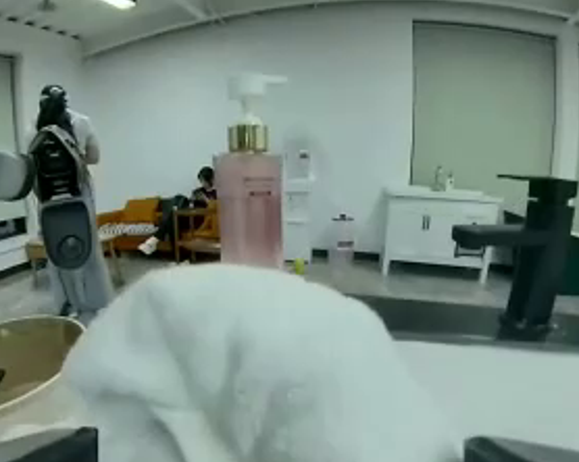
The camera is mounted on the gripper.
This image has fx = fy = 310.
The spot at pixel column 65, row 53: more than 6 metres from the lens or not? no
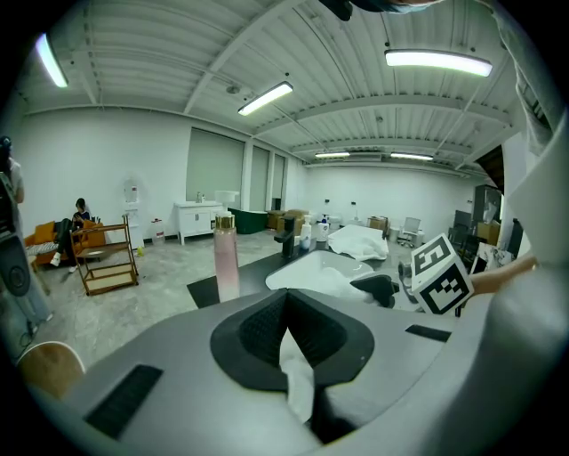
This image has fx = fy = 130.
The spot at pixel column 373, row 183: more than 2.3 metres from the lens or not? yes
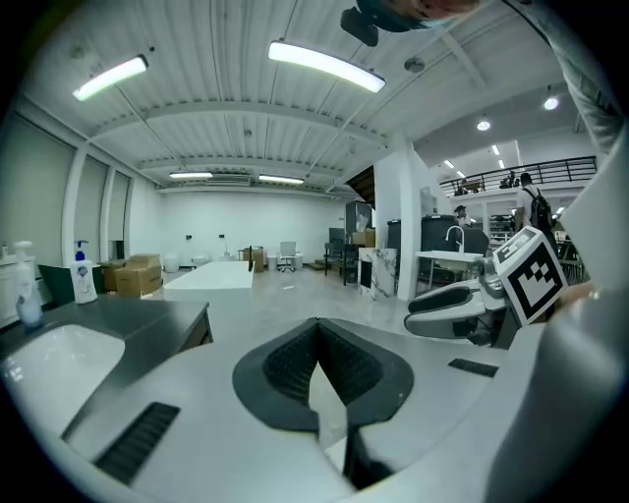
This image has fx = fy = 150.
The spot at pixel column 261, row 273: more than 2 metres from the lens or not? yes
